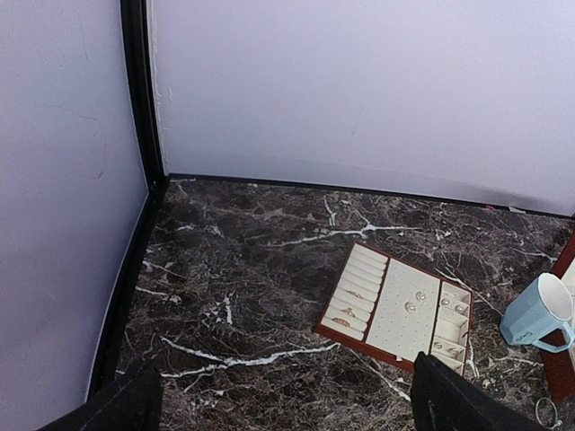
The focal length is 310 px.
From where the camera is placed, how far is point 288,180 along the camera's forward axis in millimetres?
583

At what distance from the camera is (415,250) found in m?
0.483

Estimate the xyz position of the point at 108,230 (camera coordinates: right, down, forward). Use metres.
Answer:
(-0.248, 0.019, 0.400)

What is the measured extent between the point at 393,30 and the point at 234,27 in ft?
0.769

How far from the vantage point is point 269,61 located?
42.3cm

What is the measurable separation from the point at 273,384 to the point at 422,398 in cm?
27.4

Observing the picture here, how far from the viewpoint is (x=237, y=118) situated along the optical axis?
0.491m

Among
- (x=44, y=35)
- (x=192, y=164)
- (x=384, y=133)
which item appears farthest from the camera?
(x=192, y=164)

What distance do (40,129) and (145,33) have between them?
231 millimetres

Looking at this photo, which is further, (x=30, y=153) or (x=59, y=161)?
(x=59, y=161)

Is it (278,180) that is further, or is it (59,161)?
(278,180)

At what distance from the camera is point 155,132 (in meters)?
0.492

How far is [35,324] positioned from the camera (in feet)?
0.736

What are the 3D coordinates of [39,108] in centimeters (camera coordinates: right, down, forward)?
(-22.4, -10.1, 21.4)

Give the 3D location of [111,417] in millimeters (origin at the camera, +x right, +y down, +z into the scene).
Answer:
(-46, 56, 64)

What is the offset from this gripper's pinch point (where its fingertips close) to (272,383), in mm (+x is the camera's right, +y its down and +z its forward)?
(-11, 137, 227)

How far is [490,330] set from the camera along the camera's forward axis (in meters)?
0.385

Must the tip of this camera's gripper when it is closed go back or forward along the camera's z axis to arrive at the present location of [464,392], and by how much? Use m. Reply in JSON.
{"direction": "back", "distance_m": 0.029}

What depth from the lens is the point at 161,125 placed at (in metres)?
0.495

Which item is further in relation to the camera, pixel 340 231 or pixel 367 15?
pixel 340 231

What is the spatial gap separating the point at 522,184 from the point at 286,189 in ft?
1.892

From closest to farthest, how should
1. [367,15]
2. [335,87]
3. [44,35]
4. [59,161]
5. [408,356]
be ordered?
[44,35], [59,161], [408,356], [367,15], [335,87]

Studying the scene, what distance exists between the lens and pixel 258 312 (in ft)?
1.251

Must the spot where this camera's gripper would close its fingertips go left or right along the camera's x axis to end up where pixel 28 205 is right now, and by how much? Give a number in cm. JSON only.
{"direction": "left", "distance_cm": 23.4}

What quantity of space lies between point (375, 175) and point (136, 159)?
0.442 m

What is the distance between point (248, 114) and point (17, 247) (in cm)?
38.8

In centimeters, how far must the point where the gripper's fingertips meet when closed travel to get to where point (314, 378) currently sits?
27.5
